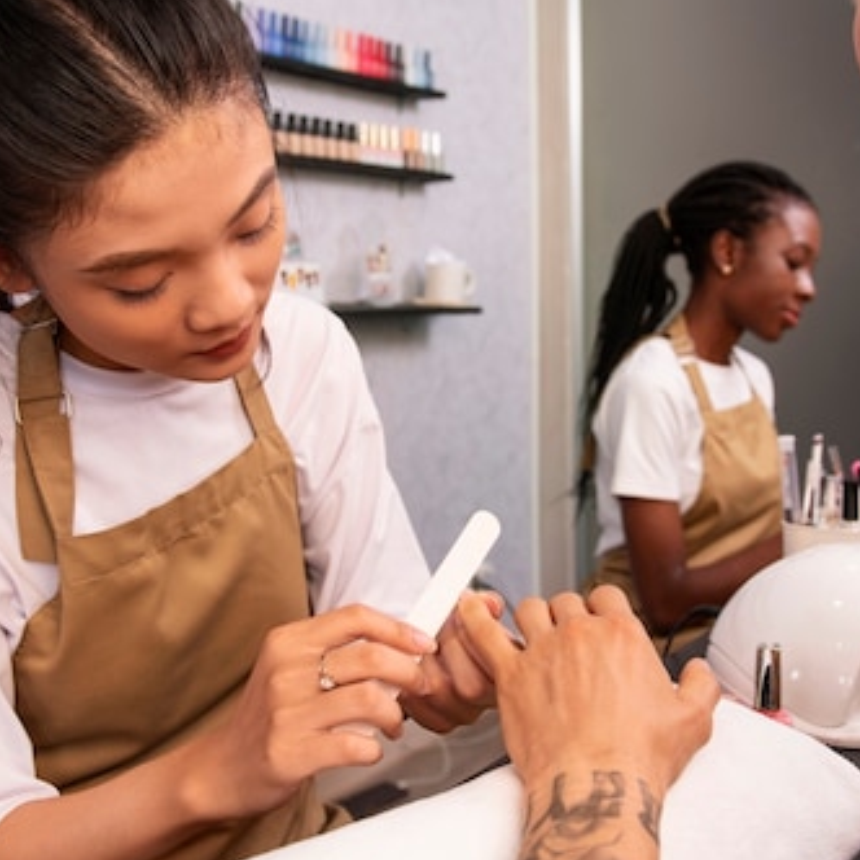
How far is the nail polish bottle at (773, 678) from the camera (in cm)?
90.0
